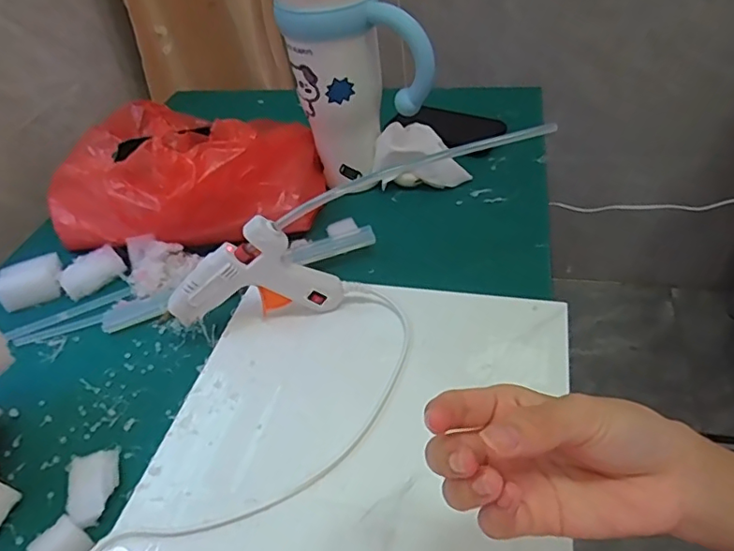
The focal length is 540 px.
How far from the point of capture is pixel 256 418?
0.429 m

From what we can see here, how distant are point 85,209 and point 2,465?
0.252m

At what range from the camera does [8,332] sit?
0.540 m

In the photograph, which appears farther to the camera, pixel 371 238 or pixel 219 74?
pixel 219 74

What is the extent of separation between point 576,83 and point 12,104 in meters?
1.004

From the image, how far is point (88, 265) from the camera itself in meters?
0.578

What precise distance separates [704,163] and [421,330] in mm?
1004

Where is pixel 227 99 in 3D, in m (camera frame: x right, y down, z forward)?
(-0.218, -0.277, 0.865)

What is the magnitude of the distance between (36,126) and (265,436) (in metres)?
0.635

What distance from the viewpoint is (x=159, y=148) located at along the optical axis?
1.638 feet

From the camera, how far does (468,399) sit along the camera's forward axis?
0.229 meters

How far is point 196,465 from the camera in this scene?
0.406 m

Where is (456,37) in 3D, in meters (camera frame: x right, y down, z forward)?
(0.185, -0.492, 1.107)

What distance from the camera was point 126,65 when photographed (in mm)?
971

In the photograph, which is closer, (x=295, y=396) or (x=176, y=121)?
(x=295, y=396)

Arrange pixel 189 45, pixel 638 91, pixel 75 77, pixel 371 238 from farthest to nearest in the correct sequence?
1. pixel 638 91
2. pixel 189 45
3. pixel 75 77
4. pixel 371 238

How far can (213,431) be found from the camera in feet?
1.394

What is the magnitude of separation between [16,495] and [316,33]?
447 mm

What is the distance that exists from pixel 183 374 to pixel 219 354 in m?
0.037

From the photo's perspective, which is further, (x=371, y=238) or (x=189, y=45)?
(x=189, y=45)

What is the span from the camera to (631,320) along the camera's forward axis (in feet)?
4.536

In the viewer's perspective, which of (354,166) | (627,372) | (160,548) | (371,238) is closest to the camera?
(160,548)

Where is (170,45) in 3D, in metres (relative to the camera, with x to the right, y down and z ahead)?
(-0.347, -0.408, 0.977)
